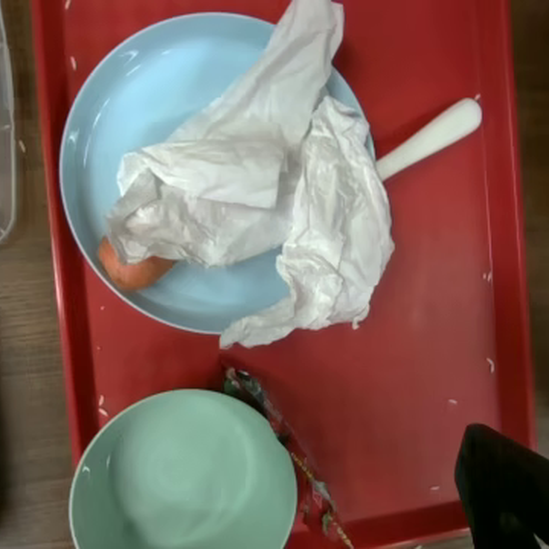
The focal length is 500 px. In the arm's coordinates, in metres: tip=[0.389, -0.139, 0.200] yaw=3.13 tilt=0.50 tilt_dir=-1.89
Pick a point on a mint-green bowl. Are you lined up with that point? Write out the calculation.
Mint-green bowl: pixel (185, 475)
Where the gripper would land: (163, 336)
Gap right in the image ≈ 0.014 m
Gap up in the image ≈ -0.084 m
Image right, in the arm's axes = (cos(yaw), sin(yaw)) = (cos(3.13), sin(3.13)) = (-1.000, 0.012)
Image up, in the arm's axes = (-sin(yaw), cos(yaw)) = (-0.012, -1.000)
Move = gap right * image right + gap up * image up = 0.014 * (-1.000, 0.012) + (-0.084) * (-0.012, -1.000) = (-0.013, 0.084) m
New position = tip + move = (0.389, -0.139) + (-0.013, 0.084) = (0.376, -0.055) m
Length of the move = sqrt((-0.013)^2 + 0.084^2) = 0.085 m
Lined up (within 0.02 m)? 0.085 >= 0.02, so no
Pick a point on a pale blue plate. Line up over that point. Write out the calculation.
Pale blue plate: pixel (176, 66)
Where the gripper would land: (163, 336)
Gap right in the image ≈ 0.004 m
Gap up in the image ≈ 0.160 m
Image right, in the arm's axes = (cos(yaw), sin(yaw)) = (cos(3.13), sin(3.13)) = (-1.000, 0.012)
Image up, in the arm's axes = (-sin(yaw), cos(yaw)) = (-0.012, -1.000)
Move = gap right * image right + gap up * image up = 0.004 * (-1.000, 0.012) + 0.160 * (-0.012, -1.000) = (-0.006, -0.160) m
New position = tip + move = (0.389, -0.139) + (-0.006, -0.160) = (0.383, -0.299) m
Length of the move = sqrt((-0.006)^2 + (-0.160)^2) = 0.160 m
Already lined up (within 0.02 m)? 0.160 >= 0.02, so no
